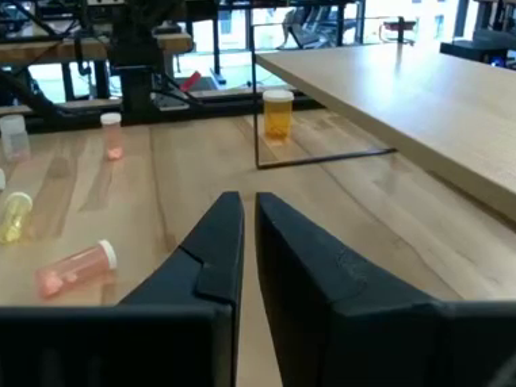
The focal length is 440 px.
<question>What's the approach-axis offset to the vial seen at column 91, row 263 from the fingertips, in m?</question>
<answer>The approach depth from the fingertips to the vial seen at column 91, row 263 is about 0.210m.</answer>
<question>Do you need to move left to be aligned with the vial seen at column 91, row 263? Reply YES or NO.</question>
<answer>YES</answer>
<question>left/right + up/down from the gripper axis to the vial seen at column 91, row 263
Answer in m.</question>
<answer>The alignment correction needed for the vial seen at column 91, row 263 in the gripper's frame is 0.114m to the left and 0.171m down.</answer>
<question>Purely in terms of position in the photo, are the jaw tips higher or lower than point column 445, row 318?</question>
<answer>In the photo, the jaw tips appear higher than point column 445, row 318.</answer>
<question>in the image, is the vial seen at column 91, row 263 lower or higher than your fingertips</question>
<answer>In the image, the vial seen at column 91, row 263 appears lower than the fingertips.</answer>
